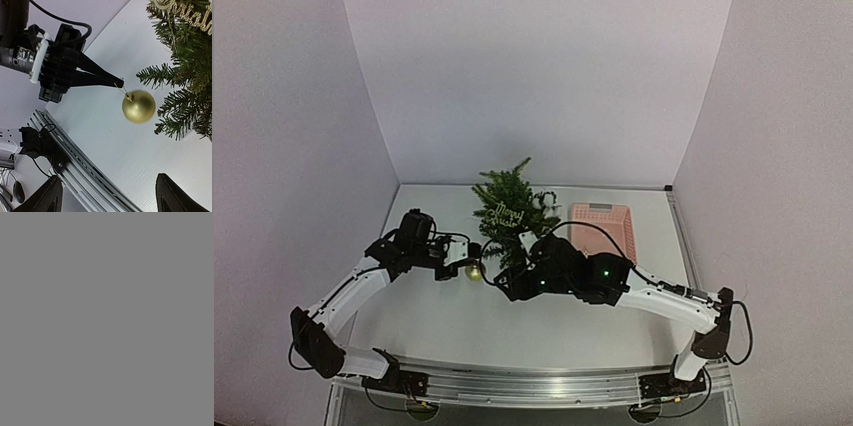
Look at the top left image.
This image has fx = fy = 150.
(1) lateral offset of the gold ball seen at (139, 106) from the gripper fingers?
Solution: right 4.7cm
(2) Would moving the gripper 6cm in its pointing direction leave it still before the gold ball seen at (139, 106)?
Solution: yes
